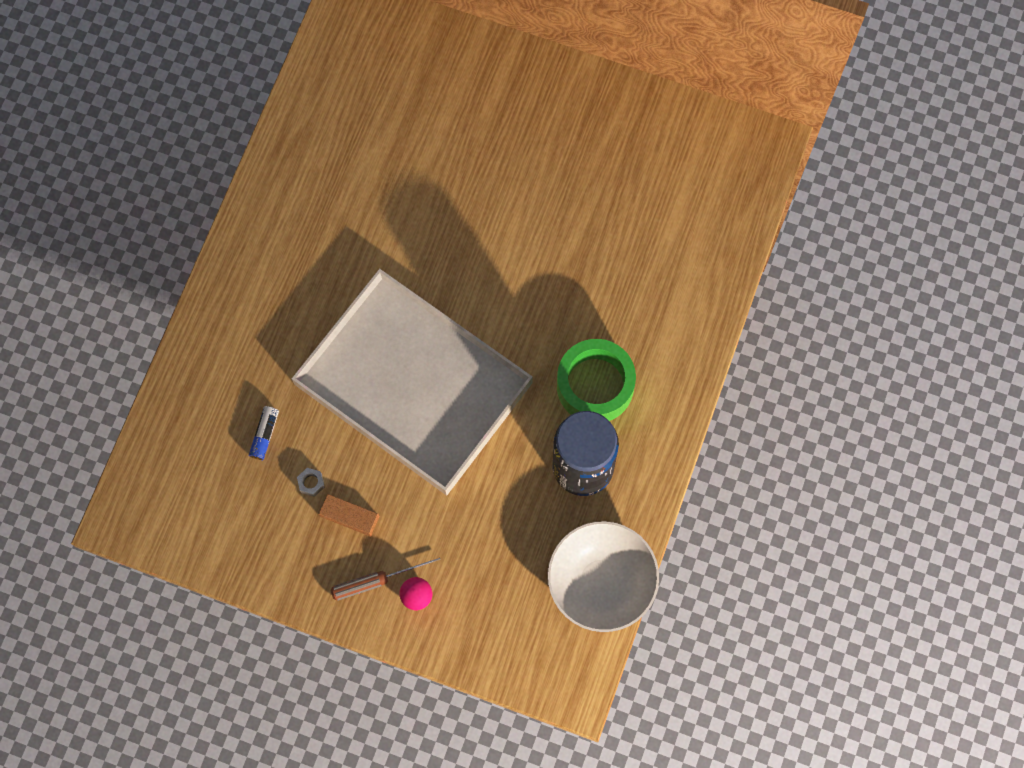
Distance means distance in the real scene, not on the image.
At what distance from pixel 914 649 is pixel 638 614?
815 millimetres

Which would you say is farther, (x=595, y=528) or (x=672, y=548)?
(x=672, y=548)

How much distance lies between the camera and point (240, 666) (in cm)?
281.9

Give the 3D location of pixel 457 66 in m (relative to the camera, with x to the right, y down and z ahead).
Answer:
(-0.078, -0.453, 2.437)

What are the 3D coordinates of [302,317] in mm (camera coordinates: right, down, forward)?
(-287, -91, 2339)

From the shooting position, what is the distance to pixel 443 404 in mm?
2301

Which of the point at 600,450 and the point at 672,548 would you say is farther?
the point at 672,548

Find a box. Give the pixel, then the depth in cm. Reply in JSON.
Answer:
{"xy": [349, 515], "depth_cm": 224.3}

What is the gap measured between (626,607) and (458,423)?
33.3 cm

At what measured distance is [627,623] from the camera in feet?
7.149

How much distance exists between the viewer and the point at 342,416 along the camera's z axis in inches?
89.53

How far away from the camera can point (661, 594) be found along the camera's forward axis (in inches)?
111.91

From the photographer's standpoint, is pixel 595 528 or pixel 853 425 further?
pixel 853 425

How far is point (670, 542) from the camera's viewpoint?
112.82 inches

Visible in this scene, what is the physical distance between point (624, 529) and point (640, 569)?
5.9 cm

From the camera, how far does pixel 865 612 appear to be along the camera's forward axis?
9.286 feet

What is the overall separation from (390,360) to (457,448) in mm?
154

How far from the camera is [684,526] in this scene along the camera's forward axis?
9.425 feet
